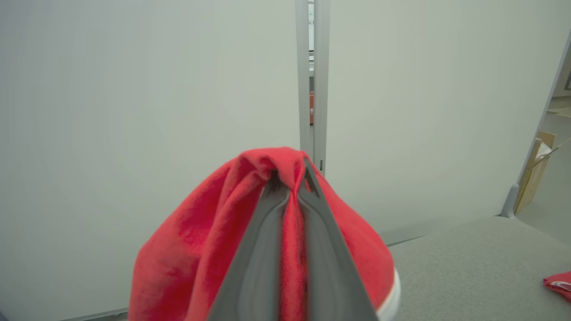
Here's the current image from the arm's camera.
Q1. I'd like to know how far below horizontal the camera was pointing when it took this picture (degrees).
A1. 20

